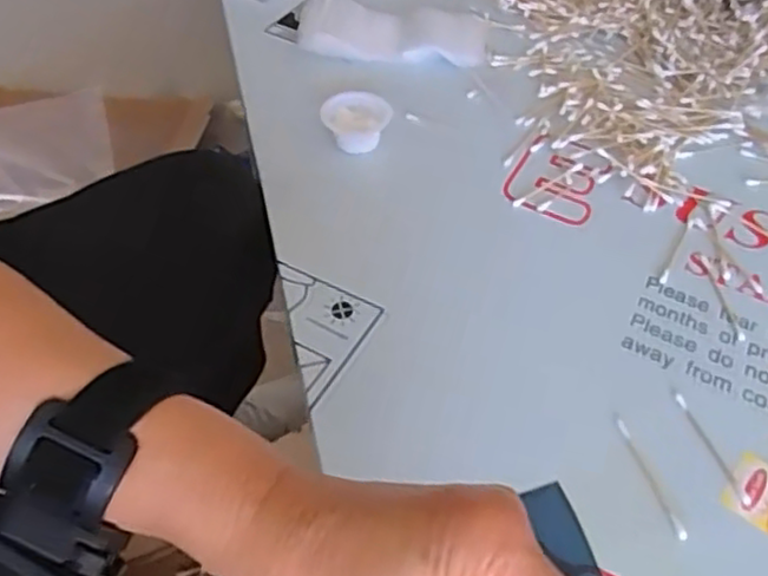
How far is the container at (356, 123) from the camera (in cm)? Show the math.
Edge pixels: (319, 116), (393, 116)
Real size ≈ 5.9 cm
Size in the image = 393 - 319 = 74 px
Focal length ≈ 770 px
Distance = focal length * real size / size in the image = 770 * 5.9 / 74 = 61.4 cm
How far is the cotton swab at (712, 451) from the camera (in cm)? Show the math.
Edge pixels: (674, 389), (748, 511)
Real size ≈ 8.4 cm
Size in the image = sqrt((748 - 674)^2 + (511 - 389)^2) = 143 px
Distance = focal length * real size / size in the image = 770 * 8.4 / 143 = 45.2 cm
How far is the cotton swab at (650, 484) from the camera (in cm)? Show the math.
Edge pixels: (615, 416), (685, 541)
Real size ≈ 8.1 cm
Size in the image = sqrt((685 - 615)^2 + (541 - 416)^2) = 143 px
Distance = focal length * real size / size in the image = 770 * 8.1 / 143 = 43.6 cm
